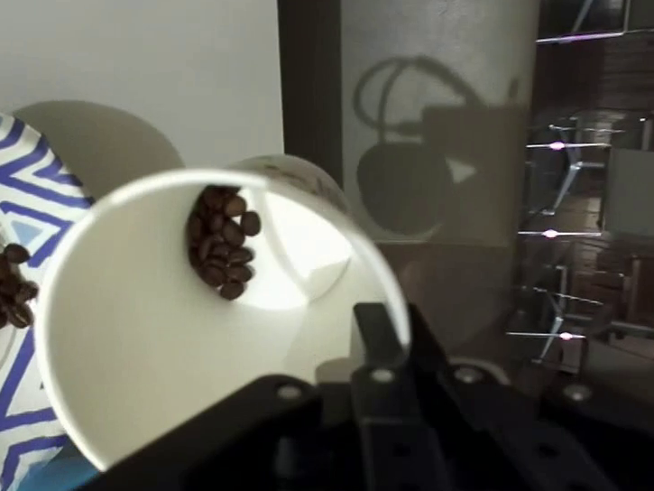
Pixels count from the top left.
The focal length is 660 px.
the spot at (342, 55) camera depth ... 0.60m
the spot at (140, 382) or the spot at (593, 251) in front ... the spot at (140, 382)
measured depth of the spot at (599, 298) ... 3.74m
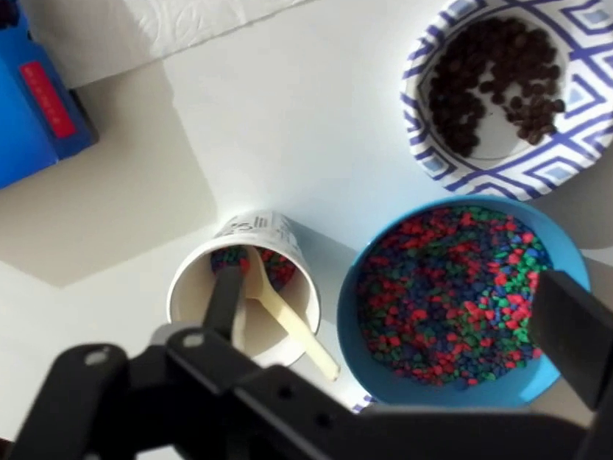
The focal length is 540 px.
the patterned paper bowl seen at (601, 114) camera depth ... 0.38m
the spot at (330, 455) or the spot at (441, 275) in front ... the spot at (330, 455)
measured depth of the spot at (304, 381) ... 0.09m
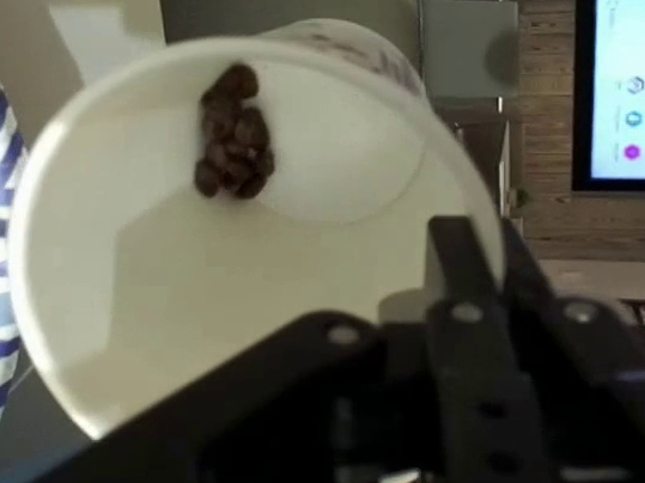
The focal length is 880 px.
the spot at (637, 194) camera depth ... 3.94m
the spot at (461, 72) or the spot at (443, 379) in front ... the spot at (443, 379)
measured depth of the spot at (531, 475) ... 0.09m
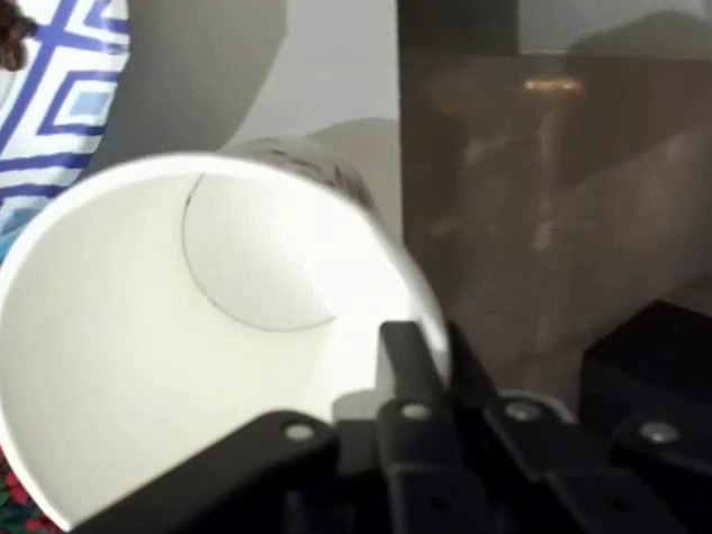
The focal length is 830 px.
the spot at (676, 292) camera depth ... 2.96m
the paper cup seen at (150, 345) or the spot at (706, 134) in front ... the paper cup seen at (150, 345)
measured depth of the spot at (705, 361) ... 2.65m
